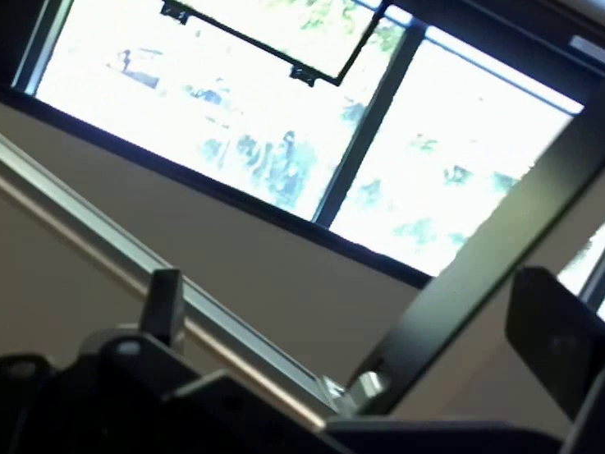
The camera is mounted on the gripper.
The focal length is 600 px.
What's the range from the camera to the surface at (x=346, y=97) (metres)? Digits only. 0.708
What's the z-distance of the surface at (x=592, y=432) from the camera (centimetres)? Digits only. 9.1
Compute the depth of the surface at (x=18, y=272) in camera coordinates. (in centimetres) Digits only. 55.9
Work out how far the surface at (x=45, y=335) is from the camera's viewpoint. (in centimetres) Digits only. 57.5
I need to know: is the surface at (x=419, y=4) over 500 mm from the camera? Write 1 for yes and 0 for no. 1
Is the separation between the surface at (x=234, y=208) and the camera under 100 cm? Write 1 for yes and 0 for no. 1
